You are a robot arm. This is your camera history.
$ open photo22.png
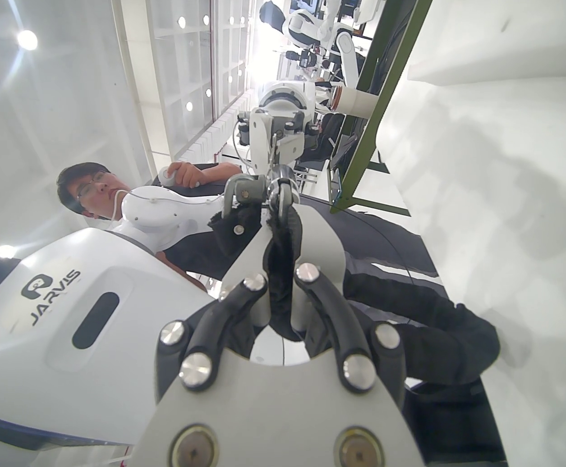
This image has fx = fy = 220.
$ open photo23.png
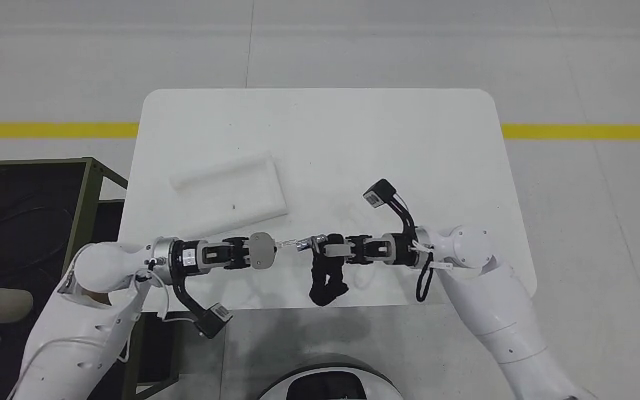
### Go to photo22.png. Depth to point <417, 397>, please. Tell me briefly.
Estimated at 25.7 in.

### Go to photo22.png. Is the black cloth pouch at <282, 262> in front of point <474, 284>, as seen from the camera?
yes

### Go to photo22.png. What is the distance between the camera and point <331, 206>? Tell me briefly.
Around 32.2 in.

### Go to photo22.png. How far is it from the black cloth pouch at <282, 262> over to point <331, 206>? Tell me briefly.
roughly 29.0 in

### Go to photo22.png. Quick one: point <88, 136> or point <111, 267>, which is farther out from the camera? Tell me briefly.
Probably point <88, 136>.

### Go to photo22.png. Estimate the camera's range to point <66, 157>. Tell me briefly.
Somewhere near 132.6 in.

